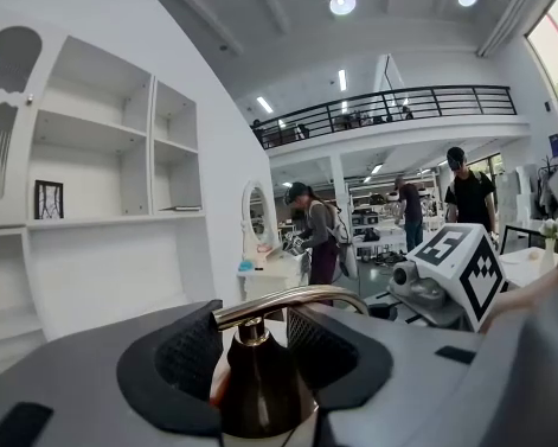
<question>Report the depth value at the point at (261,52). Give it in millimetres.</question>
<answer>About 3324 mm.</answer>
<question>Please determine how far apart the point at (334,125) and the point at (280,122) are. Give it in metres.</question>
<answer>About 1.423 m.</answer>
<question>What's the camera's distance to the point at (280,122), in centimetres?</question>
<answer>About 440.3 cm.</answer>
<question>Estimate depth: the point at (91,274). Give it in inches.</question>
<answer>About 18.4 in.</answer>
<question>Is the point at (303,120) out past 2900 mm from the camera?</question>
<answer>Yes.</answer>
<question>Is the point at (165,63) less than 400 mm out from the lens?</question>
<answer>No.</answer>
